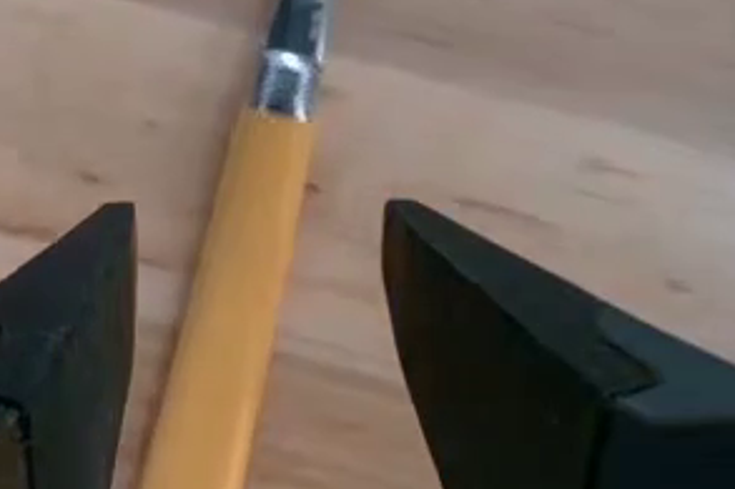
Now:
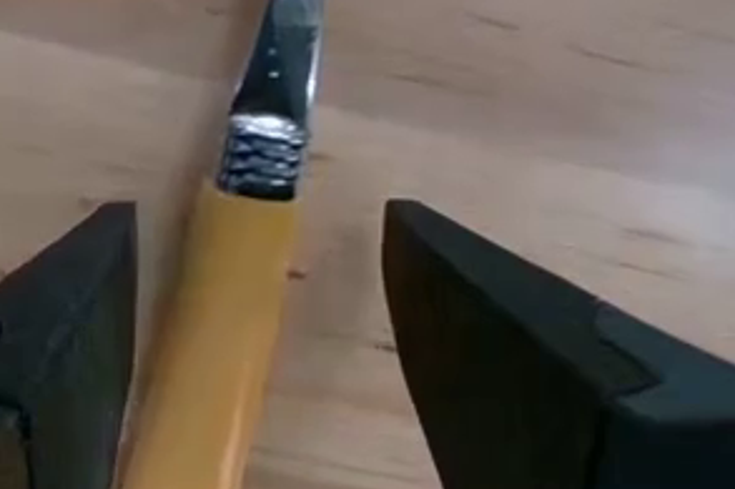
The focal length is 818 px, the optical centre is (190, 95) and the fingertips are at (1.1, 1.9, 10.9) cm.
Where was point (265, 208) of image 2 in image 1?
[288, 125]
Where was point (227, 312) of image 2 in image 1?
[256, 221]
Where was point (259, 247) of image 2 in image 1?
[285, 155]
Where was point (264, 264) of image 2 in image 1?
[286, 175]
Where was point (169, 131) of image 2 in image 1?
[215, 68]
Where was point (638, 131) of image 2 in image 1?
[597, 84]
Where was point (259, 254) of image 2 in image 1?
[282, 165]
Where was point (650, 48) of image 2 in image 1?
[602, 17]
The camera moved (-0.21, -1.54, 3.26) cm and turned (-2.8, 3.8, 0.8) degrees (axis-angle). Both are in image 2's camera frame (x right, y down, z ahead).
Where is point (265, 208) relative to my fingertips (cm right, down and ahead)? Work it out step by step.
Match in image 1: (288, 125)
Lens distortion: small
With the camera's turn undone = (288, 125) rotated by (2.8, -3.8, -0.8) degrees = (233, 84)
Parallax in y = 84 − 208 = -124 px
Pixels from centre = 84 − 95 = -11 px
Depth = (focal length × move down − pixels from centre × move ahead) ÷ parallax = (818 × (-1.54) − (-11) × 3.26) ÷ (-124) = (-1259.72 − (-35.86)) ÷ (-124) = -1223.86 ÷ (-124) = 9.9 cm
Right of the camera = (x − centre x) × depth ÷ focal length = (265 − 190) × 9.9 ÷ 818 = 0.9 cm
Down from the camera = (y − centre y) × depth ÷ focal length = (208 − 95) × 9.9 ÷ 818 = 1.4 cm
From the fingertips = (right, down, depth) − fingertips = (0.9, 1.4, 9.9) − (1.1, 1.9, 10.9) = (-0.2, -0.5, -1.0) cm
Between the fingers? yes
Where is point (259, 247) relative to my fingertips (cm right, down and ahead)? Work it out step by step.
Match in image 1: (285, 155)
Lens distortion: small
With the camera's turn undone = (285, 155) rotated by (2.8, -3.8, -0.8) degrees = (231, 114)
Parallax in y = 114 − 247 = -133 px
Pixels from centre = 114 − 95 = 19 px
Depth = (focal length × move down − pixels from centre × move ahead) ÷ parallax = (818 × (-1.54) − 19 × 3.26) ÷ (-133) = (-1259.72 − 61.94) ÷ (-133) = -1321.66 ÷ (-133) = 9.9 cm
Right of the camera = (x − centre x) × depth ÷ focal length = (259 − 190) × 9.9 ÷ 818 = 0.8 cm
Down from the camera = (y − centre y) × depth ÷ focal length = (247 − 95) × 9.9 ÷ 818 = 1.8 cm
From the fingertips = (right, down, depth) − fingertips = (0.8, 1.8, 9.9) − (1.1, 1.9, 10.9) = (-0.3, -0.1, -1.0) cm
Between the fingers? yes
